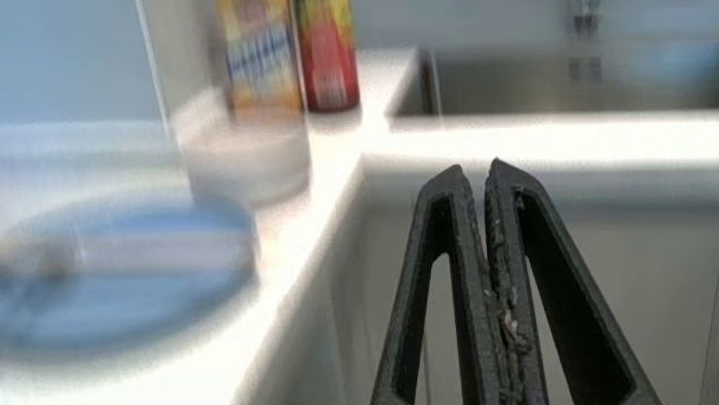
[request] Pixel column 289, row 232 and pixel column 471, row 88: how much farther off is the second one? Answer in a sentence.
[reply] How much farther pixel column 471, row 88 is than pixel column 289, row 232 from the camera: 56.9 cm.
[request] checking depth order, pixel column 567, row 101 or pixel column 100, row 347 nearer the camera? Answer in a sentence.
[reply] Between pixel column 100, row 347 and pixel column 567, row 101, the nearer to the camera turns out to be pixel column 100, row 347.
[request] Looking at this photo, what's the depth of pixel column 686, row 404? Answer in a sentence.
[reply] From the viewpoint of this photo, pixel column 686, row 404 is 78.2 cm away.
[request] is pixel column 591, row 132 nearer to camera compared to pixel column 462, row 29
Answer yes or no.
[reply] yes
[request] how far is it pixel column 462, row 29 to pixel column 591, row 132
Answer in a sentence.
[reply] Going straight from pixel column 462, row 29 to pixel column 591, row 132 covers 52.6 cm.
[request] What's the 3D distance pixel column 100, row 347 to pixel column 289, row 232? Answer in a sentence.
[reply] The actual distance between pixel column 100, row 347 and pixel column 289, row 232 is close to 17.3 cm.
